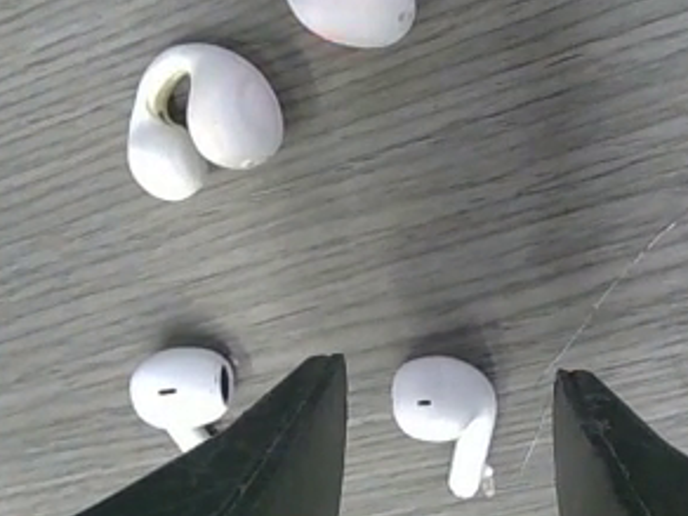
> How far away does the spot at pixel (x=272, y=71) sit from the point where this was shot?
6.1 inches
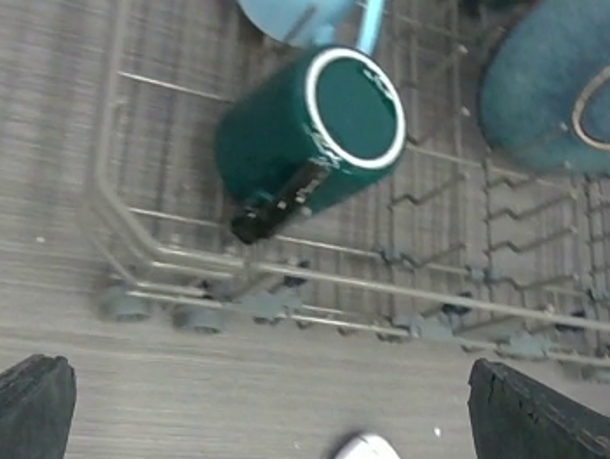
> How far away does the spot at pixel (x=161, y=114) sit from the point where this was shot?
18.2 inches
